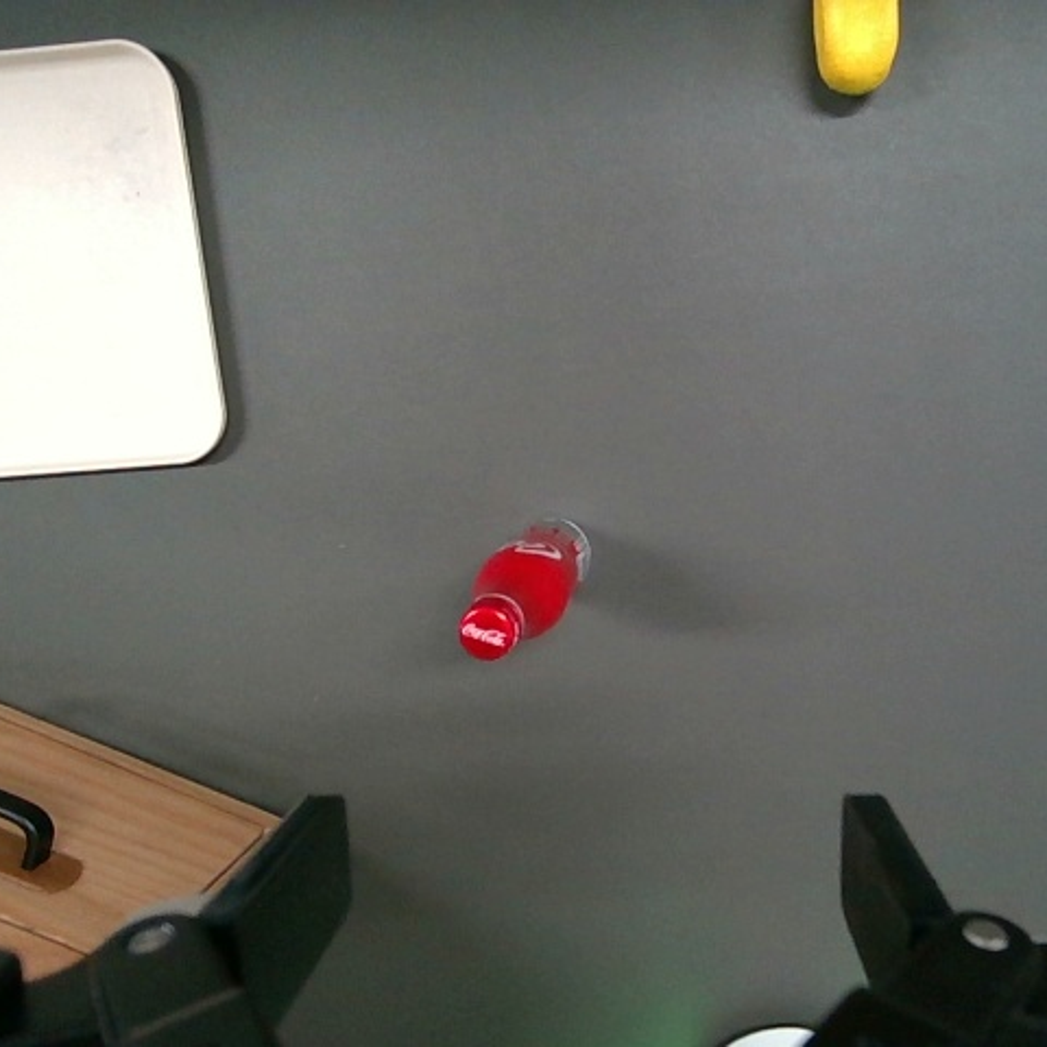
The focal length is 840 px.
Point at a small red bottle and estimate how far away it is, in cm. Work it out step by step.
Position in the image: (524, 587)
Endpoints: (491, 557), (556, 622)
Apparent size = sqrt((556 - 491)**2 + (622 - 557)**2) = 92 px
Actual size ~ 5.2 cm
Distance = focal length * actual size / apparent size = 840 * 5.2 / 92 = 47.5 cm
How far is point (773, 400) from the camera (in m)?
0.558
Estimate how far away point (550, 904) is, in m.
0.625
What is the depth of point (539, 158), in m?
0.539
